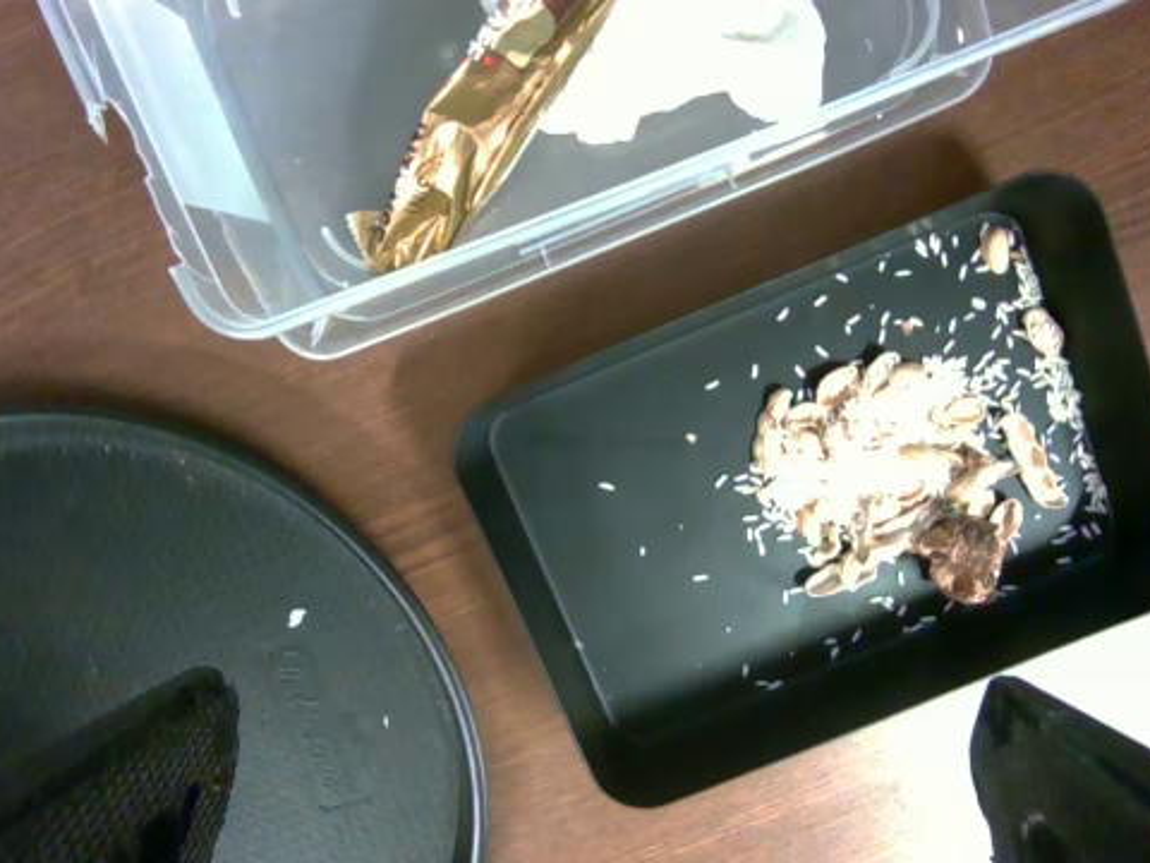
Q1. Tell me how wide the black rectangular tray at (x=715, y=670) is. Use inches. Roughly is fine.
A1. 7in

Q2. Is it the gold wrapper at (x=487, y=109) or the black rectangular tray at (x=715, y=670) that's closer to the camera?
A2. The gold wrapper

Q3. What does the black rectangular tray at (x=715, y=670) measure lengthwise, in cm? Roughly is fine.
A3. 27cm

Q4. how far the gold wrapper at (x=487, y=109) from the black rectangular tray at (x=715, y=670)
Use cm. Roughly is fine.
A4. 26cm

